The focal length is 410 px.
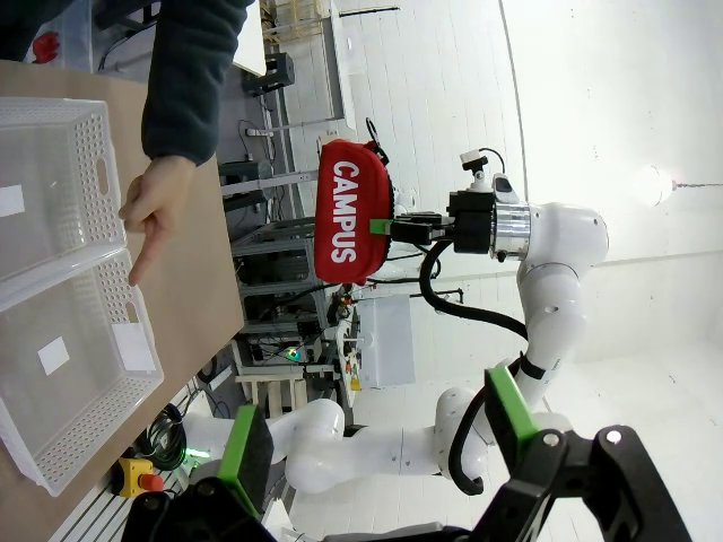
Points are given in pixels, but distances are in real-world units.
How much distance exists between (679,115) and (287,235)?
14.352 feet

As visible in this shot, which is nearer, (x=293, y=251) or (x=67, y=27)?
(x=67, y=27)

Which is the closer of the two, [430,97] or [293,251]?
[293,251]

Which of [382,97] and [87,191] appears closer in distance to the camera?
[87,191]

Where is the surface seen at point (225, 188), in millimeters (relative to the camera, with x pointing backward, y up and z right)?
(-2276, 523, -801)

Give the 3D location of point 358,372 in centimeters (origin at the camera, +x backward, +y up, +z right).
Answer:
(-249.2, -58.6, -2.2)

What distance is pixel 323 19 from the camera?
3261 mm

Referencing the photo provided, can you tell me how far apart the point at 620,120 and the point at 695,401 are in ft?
9.856

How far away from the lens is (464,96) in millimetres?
3795

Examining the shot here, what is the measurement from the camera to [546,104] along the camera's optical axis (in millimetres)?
3668

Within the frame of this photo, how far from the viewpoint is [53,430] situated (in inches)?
15.73

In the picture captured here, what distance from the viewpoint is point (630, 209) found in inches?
149.34

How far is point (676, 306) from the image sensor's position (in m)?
3.954

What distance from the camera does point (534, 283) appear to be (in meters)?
0.537

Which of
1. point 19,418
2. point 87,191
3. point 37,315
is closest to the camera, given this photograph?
point 19,418

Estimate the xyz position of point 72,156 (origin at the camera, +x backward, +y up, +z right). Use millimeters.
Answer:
(-471, 175, -418)

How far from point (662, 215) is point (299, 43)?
14.735ft

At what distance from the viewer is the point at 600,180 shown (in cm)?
378.7

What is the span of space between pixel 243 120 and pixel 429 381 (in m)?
3.249

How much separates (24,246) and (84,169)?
14.9 centimetres

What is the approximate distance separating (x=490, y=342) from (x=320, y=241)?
4.242 meters

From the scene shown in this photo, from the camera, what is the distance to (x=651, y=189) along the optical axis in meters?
3.062

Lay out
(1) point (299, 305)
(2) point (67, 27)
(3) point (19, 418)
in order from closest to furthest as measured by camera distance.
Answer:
(3) point (19, 418)
(2) point (67, 27)
(1) point (299, 305)
